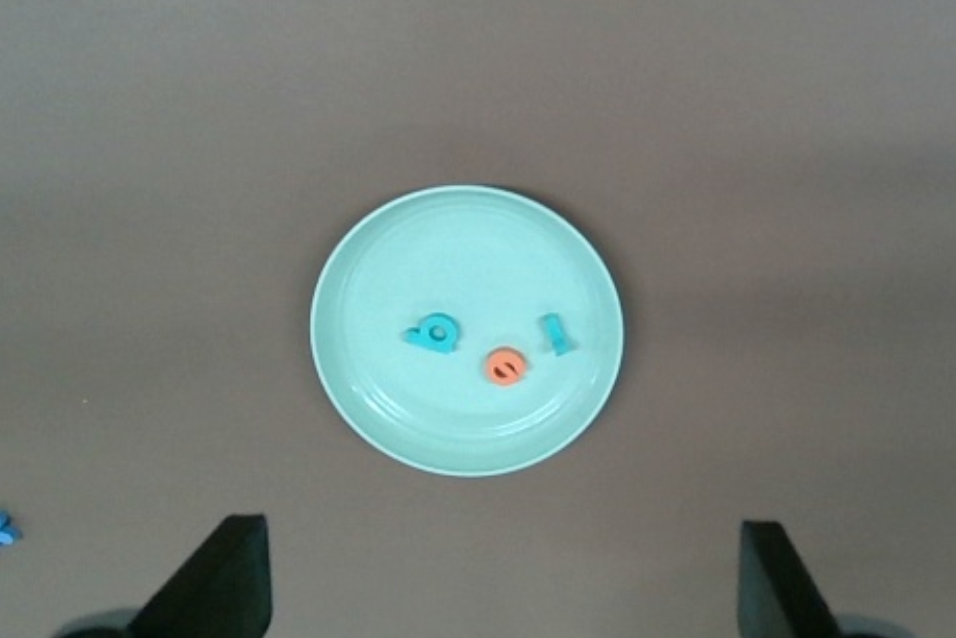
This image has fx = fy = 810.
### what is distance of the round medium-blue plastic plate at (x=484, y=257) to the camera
Estimated at 51.8 cm.

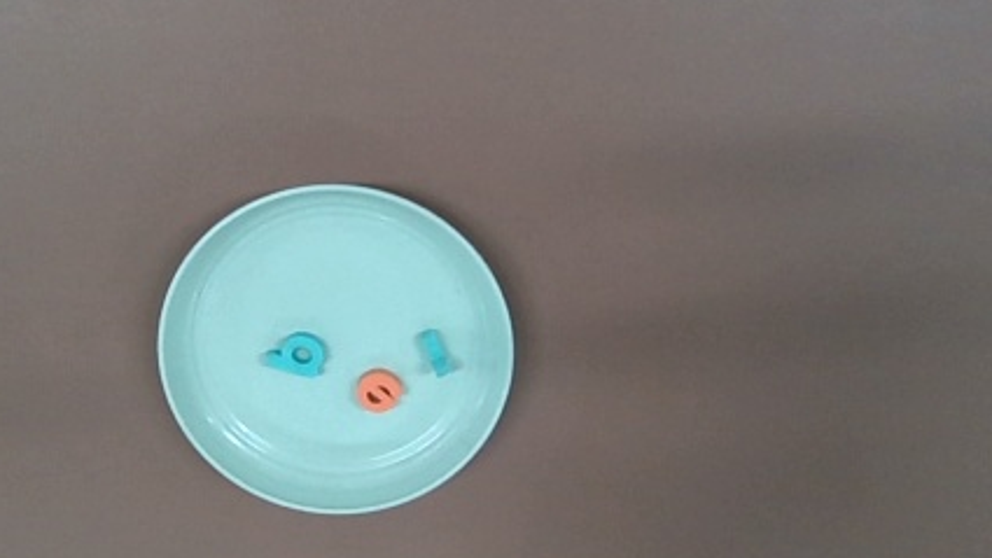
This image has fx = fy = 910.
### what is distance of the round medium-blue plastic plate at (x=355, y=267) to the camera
Estimated at 50.8 cm.

